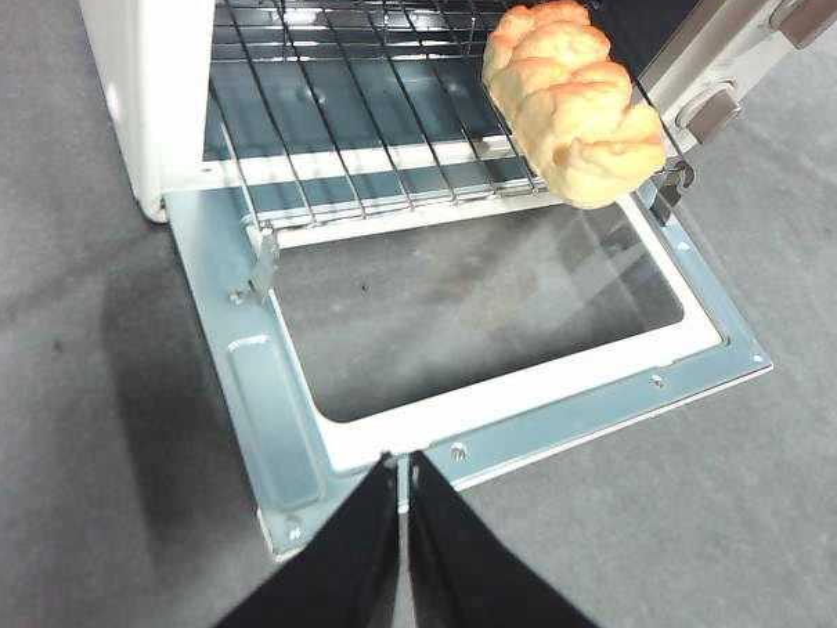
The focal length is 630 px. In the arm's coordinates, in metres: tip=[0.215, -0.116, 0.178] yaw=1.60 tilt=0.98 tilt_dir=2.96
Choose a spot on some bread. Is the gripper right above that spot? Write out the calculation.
Bread: pixel (552, 80)
Going straight down, the gripper lands at: (290, 594)
Error right in the picture ≈ 0.086 m
Error up in the picture ≈ 0.211 m
Picture right, in the arm's axes = (cos(yaw), sin(yaw)) = (cos(1.60), sin(1.60)) = (-0.029, 1.000)
Picture up, in the arm's axes = (-sin(yaw), cos(yaw)) = (-1.000, -0.029)
Move = error right × picture right + error up × picture up = 0.086 × (-0.029, 1.000) + 0.211 × (-1.000, -0.029) = (-0.213, 0.080) m
New position = tip + move = (0.215, -0.116) + (-0.213, 0.080) = (0.002, -0.036) m
Length of the move = √((-0.213)² + 0.080²) = 0.228 m
Lined up (within 0.02 m)? 0.228 ≥ 0.02, so no
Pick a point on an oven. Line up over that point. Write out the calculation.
Oven: pixel (399, 292)
Going straight down, the gripper lands at: (290, 594)
Error right in the picture ≈ 0.044 m
Error up in the picture ≈ 0.158 m
Picture right, in the arm's axes = (cos(yaw), sin(yaw)) = (cos(1.60), sin(1.60)) = (-0.029, 1.000)
Picture up, in the arm's axes = (-sin(yaw), cos(yaw)) = (-1.000, -0.029)
Move = error right × picture right + error up × picture up = 0.044 × (-0.029, 1.000) + 0.158 × (-1.000, -0.029) = (-0.159, 0.039) m
New position = tip + move = (0.215, -0.116) + (-0.159, 0.039) = (0.056, -0.077) m
Length of the move = √((-0.159)² + 0.039²) = 0.164 m
Lined up before moving (within 0.02 m)? 0.164 ≥ 0.02, so no
